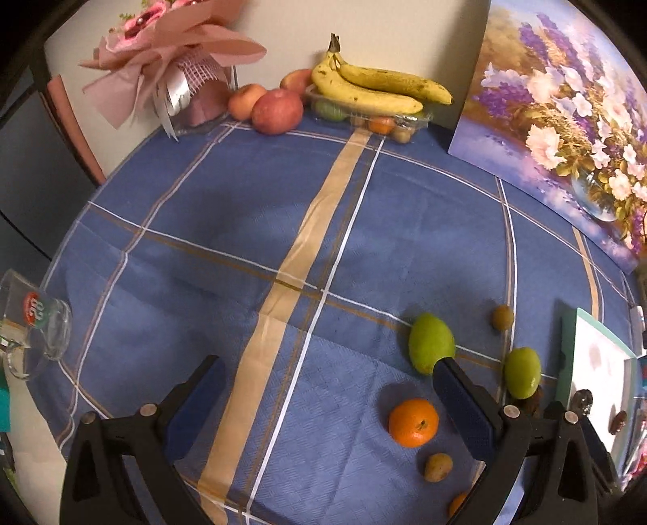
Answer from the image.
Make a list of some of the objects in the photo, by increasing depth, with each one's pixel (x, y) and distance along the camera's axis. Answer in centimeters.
small brown fruit: [438, 466]; 14.1 cm
green fruit: [522, 371]; 16.0 cm
green fruit: [430, 340]; 17.2 cm
small brown fruit: [502, 318]; 19.4 cm
yellow banana: [417, 87]; 25.4 cm
yellow banana: [327, 80]; 26.8 cm
red apple: [279, 111]; 27.7 cm
red apple: [241, 103]; 28.9 cm
red apple: [297, 81]; 29.4 cm
clear plastic container: [400, 128]; 30.1 cm
small brown fruit: [401, 135]; 30.5 cm
green fruit: [327, 110]; 30.7 cm
small brown fruit: [356, 121]; 31.9 cm

